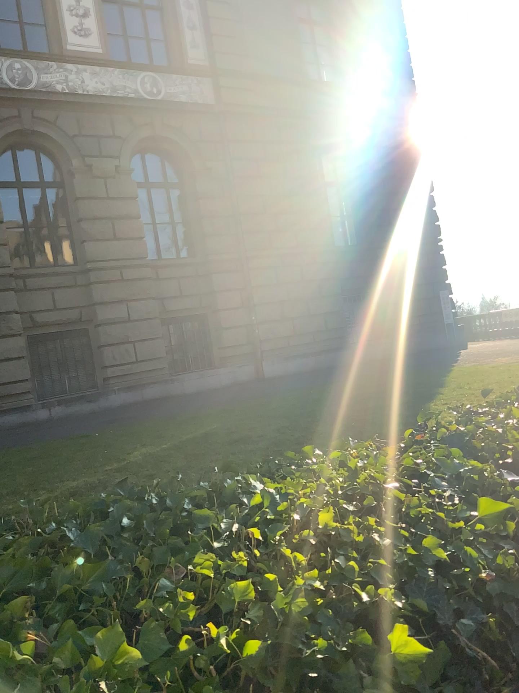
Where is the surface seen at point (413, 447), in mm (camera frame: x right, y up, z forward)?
(417, -289, 1544)

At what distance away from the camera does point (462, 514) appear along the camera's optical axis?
1101 millimetres

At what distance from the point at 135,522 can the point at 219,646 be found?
0.33 metres

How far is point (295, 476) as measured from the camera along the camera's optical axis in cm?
128

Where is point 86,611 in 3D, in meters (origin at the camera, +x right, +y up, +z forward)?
(-0.25, -0.39, 0.83)

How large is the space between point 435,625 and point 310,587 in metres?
0.19

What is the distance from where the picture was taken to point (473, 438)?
1.56 meters

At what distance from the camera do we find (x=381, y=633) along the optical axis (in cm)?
85

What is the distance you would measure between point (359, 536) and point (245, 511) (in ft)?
0.72

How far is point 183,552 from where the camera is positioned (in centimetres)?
95

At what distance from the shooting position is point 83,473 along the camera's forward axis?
473 cm

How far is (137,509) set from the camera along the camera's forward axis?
3.62 ft

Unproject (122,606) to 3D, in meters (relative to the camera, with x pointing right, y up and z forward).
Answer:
(-0.20, -0.39, 0.84)

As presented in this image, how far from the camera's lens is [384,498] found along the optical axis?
45.9 inches

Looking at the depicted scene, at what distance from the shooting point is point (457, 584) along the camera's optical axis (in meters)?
0.93

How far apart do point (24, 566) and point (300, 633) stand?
1.51 ft
